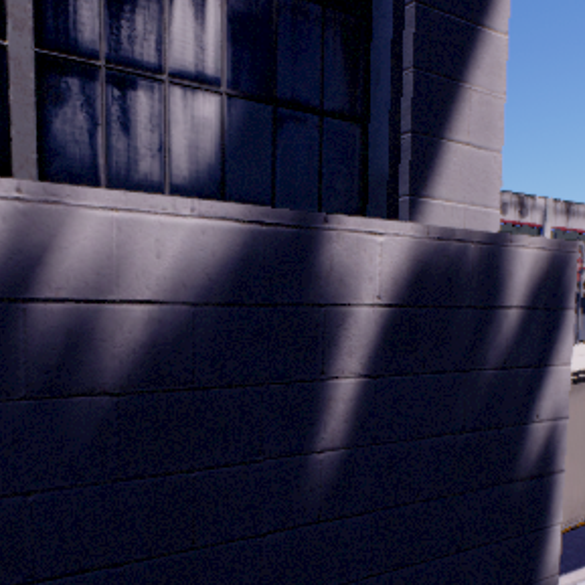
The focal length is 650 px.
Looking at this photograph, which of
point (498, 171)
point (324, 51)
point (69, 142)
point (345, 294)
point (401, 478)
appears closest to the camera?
point (69, 142)

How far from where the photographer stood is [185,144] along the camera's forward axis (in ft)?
6.51

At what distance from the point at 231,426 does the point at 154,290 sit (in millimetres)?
409

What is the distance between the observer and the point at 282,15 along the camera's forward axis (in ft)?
7.31

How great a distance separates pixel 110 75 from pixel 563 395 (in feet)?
6.47

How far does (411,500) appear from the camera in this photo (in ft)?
6.78

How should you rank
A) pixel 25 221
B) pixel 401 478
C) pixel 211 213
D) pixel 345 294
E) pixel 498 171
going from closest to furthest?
pixel 25 221, pixel 211 213, pixel 345 294, pixel 401 478, pixel 498 171

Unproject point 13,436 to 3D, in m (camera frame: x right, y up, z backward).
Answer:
(-0.60, -0.31, -1.30)

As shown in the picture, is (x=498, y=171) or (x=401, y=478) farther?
(x=498, y=171)

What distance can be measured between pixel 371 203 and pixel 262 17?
0.70 meters

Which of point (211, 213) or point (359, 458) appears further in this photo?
point (359, 458)

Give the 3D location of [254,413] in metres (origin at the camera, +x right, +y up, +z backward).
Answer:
(-0.11, -0.33, -1.70)

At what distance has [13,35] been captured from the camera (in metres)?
1.68

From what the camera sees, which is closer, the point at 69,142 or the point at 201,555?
the point at 201,555

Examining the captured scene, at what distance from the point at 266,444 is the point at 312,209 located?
0.89 metres

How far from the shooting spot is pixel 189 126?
2.00 m

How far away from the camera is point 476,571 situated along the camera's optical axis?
7.44 ft

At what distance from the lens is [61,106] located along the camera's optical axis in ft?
5.75

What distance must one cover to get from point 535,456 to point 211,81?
1.74 m

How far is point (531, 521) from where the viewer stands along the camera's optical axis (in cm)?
247

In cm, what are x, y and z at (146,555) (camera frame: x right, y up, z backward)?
(-36, -64, -148)

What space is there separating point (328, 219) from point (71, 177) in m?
0.71

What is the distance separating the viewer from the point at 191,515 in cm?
156
